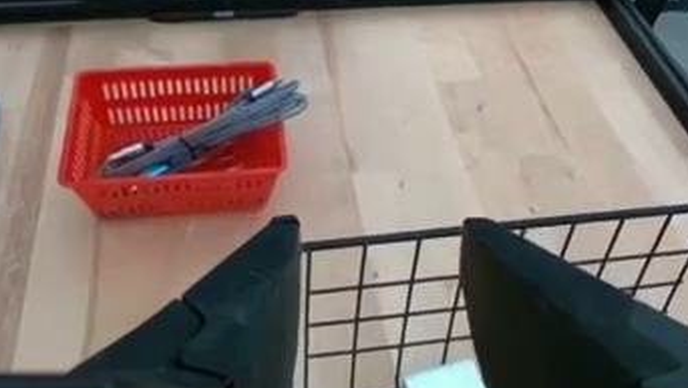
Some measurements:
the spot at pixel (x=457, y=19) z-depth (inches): 25.6
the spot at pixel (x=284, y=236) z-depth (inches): 3.8
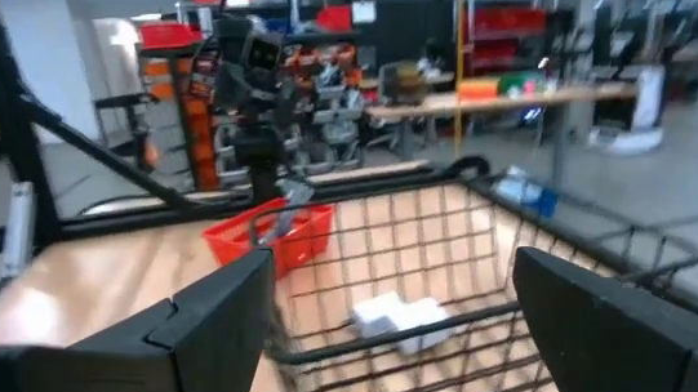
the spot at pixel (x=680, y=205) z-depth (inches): 106.2
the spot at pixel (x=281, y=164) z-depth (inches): 30.0
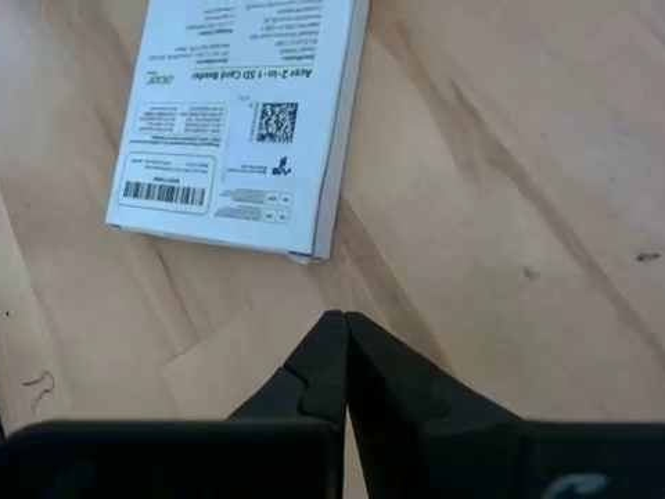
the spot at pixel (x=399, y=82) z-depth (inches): 5.9
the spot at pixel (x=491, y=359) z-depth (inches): 5.2
